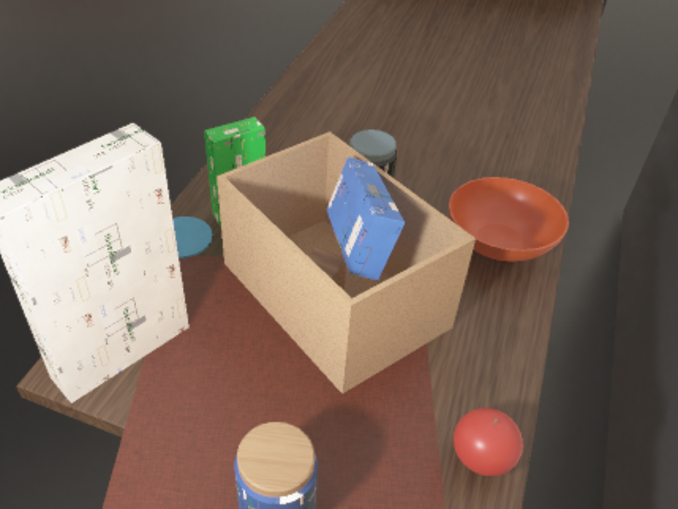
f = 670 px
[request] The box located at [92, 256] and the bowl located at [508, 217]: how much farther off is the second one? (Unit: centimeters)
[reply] That's about 41.2 cm.
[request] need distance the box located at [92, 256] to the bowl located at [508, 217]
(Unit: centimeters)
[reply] Looks like 69.9 cm.
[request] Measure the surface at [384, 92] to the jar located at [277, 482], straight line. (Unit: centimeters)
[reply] My estimate is 100.5 cm.
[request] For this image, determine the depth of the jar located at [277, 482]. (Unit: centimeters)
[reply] Roughly 64.6 cm from the viewpoint.
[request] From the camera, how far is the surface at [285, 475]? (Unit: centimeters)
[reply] The camera is 65.2 cm from the surface at [285, 475].
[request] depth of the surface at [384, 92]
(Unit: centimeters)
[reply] Roughly 145.6 cm.
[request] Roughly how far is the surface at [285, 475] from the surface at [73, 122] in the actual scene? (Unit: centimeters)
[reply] I'd say 229.0 cm.
